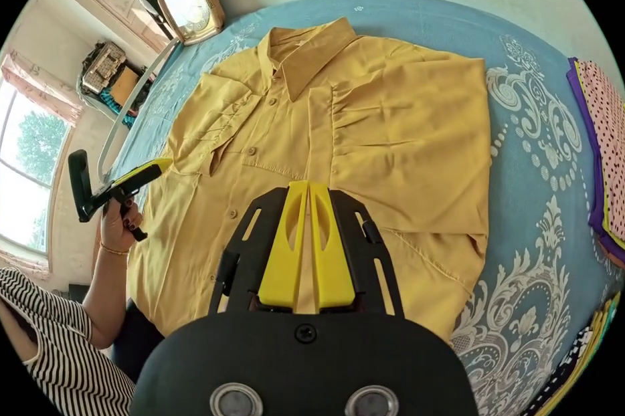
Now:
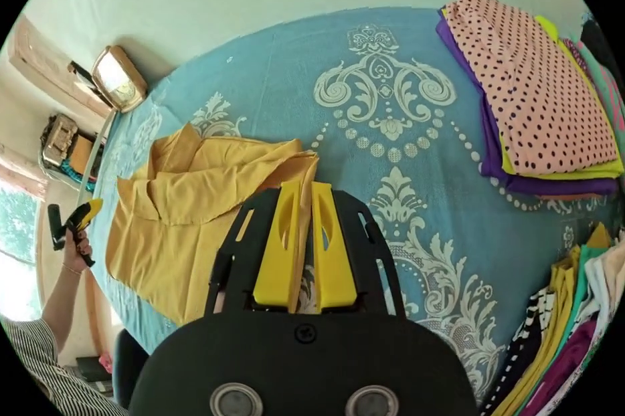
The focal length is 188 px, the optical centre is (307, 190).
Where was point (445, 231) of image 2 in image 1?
[567, 265]
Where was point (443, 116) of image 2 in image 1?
[576, 161]
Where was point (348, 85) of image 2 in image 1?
[517, 94]
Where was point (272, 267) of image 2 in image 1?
moved
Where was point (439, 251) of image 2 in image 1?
[562, 281]
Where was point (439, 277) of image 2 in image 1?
[556, 304]
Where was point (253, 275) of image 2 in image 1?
on the gripper
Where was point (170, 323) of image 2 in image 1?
hidden
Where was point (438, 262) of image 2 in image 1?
[559, 291]
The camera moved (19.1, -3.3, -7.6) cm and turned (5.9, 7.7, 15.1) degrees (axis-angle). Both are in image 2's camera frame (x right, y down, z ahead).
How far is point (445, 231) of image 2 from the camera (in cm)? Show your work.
In image 1: (567, 265)
Lens distortion: too large to triangulate
Estimated depth ≈ 18.8 cm
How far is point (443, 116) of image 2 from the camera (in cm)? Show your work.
In image 1: (576, 161)
Lens distortion: too large to triangulate
Estimated depth ≈ 22.8 cm
